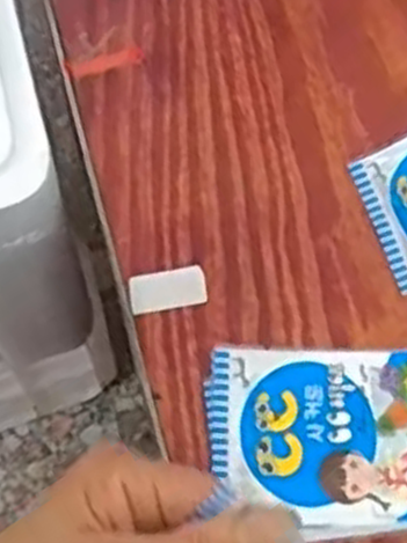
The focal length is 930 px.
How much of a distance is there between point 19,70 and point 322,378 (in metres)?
0.198

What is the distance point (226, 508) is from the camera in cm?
29.2

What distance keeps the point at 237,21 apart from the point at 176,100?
0.053 meters

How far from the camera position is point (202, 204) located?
414 mm

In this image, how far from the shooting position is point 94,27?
0.446 m

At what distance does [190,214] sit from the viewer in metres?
0.413

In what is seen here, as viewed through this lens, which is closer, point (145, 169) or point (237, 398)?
point (237, 398)

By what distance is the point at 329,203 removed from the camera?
1.365 ft

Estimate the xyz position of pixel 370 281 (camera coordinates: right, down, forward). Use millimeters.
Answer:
(72, 4, 402)

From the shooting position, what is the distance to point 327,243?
40.8 centimetres

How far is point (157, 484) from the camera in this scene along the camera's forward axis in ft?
0.995

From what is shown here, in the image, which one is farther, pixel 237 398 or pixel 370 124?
pixel 370 124

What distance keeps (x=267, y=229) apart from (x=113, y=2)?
145 millimetres

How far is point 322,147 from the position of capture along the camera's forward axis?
42.7cm

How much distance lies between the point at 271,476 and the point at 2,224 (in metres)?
0.160

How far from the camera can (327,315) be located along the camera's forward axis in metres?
0.396

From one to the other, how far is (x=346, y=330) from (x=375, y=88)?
0.123 m

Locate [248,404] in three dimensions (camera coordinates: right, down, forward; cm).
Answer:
(1.8, 5.3, 37.8)

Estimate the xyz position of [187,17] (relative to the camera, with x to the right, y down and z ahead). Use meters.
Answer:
(-0.008, -0.126, 0.451)

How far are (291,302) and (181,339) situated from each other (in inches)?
1.96
